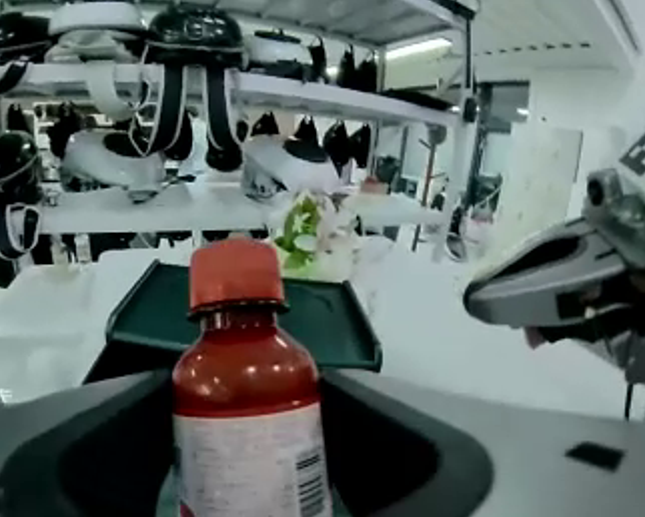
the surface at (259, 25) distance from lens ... 47.1 inches
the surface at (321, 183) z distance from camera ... 42.0 inches
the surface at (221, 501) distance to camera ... 2.5 inches
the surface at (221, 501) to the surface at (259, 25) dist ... 65.4 inches
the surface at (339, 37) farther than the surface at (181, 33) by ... 31.8 inches
